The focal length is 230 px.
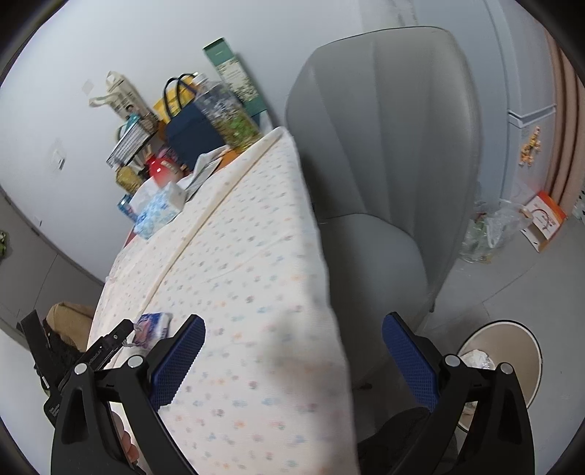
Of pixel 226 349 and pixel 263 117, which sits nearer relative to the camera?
pixel 226 349

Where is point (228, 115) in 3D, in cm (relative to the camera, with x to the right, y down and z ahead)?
(-14.4, -30.4, 42.6)

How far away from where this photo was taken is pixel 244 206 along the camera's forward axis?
1.077 feet

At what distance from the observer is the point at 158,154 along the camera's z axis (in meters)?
0.713

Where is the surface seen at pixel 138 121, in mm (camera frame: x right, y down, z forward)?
(-578, -486, 591)

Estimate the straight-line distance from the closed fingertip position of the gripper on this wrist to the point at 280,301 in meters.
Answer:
0.071

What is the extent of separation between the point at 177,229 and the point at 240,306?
24.9cm

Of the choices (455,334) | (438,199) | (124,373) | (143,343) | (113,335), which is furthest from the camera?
(455,334)

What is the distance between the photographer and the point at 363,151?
1.480ft

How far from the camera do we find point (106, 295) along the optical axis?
1.394 feet

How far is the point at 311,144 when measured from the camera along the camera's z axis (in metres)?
0.508

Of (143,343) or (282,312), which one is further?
(143,343)

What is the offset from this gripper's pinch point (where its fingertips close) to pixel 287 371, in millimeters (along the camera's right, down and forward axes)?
(-5, 57, 27)

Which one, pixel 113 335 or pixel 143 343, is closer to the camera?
pixel 113 335

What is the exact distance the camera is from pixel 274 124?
823mm

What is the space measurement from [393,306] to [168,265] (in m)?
0.430

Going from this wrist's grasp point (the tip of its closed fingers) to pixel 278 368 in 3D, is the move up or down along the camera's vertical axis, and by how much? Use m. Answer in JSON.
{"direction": "down", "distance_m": 0.057}

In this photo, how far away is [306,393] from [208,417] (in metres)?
0.103

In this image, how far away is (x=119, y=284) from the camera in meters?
0.400

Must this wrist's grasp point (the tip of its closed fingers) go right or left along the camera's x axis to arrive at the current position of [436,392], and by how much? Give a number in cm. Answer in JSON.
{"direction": "right", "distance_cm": 5.0}

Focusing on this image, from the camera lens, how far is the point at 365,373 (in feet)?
1.224

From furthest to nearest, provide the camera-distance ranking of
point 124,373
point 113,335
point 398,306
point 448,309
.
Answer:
point 448,309 > point 398,306 > point 113,335 > point 124,373

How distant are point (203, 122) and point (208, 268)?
430 millimetres

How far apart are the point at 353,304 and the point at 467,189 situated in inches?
13.02

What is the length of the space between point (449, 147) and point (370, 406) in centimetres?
82.2

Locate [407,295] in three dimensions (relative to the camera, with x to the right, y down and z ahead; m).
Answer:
(0.236, 0.092, 0.414)

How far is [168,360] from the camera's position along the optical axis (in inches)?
2.77
